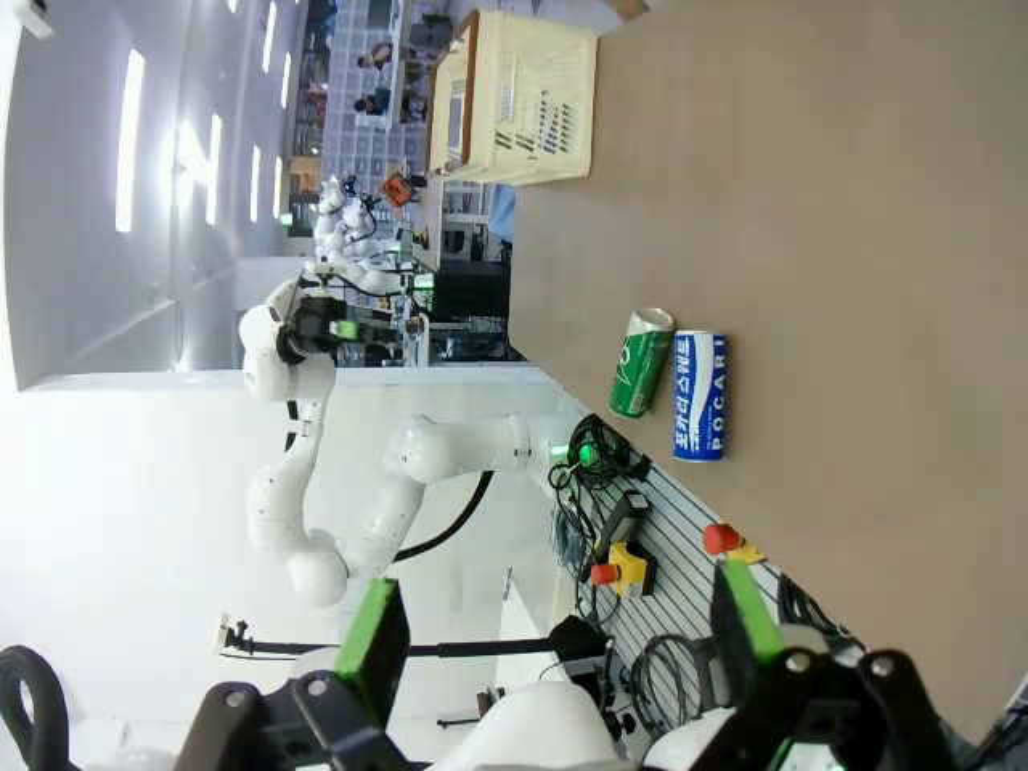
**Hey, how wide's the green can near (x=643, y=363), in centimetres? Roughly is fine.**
5 cm

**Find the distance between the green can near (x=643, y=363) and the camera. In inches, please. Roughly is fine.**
27 in

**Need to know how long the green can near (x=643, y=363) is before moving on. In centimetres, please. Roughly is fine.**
14 cm

